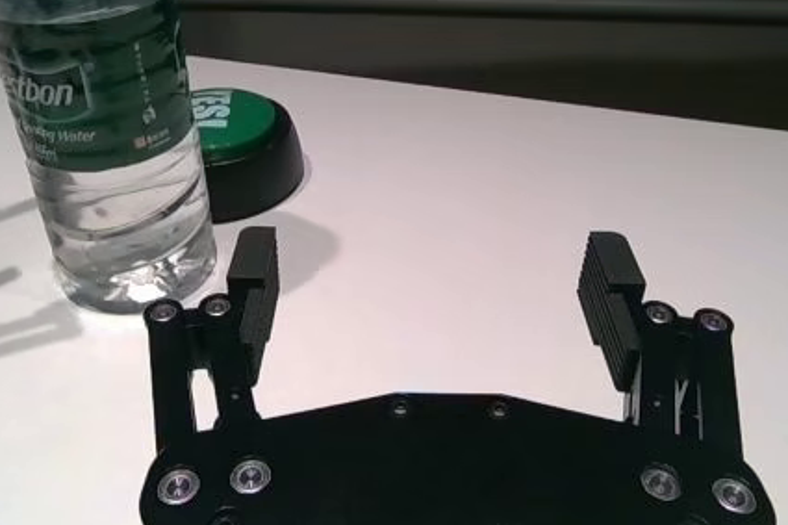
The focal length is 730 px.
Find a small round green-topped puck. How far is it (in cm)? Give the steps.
Pixel: (253, 153)
Opposite edges: (239, 90), (262, 210)
Span in pixels = √((262 − 239)² + (210 − 90)²) = 122 px
Actual span ≈ 6.0 cm
Depth = focal length × actual span ÷ span in pixels = 730 × 6.0 ÷ 122 = 35.9 cm
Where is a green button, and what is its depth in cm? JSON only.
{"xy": [236, 119], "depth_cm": 33.9}
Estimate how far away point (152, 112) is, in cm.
24.4
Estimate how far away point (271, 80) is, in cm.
46.0
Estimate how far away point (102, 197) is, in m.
0.252
